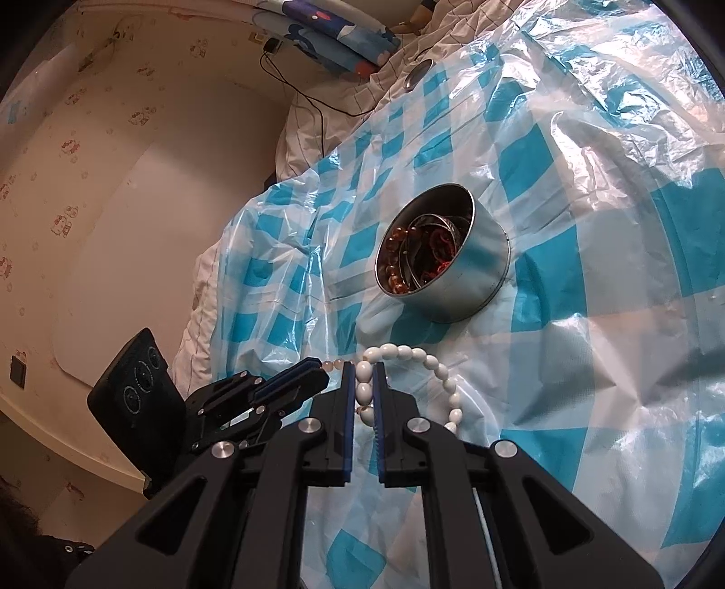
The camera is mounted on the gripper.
* **the wall at <135, 203> to the surface at <369, 481> straight line:** 1.015 m
* **depth at the wall at <135, 203>:** 0.651 m
* **farther one between the surface at <509, 450> and the surface at <205, 190>:** the surface at <205, 190>
* **farther object (the surface at <369, 481> | the surface at <526, 283>):** the surface at <369, 481>
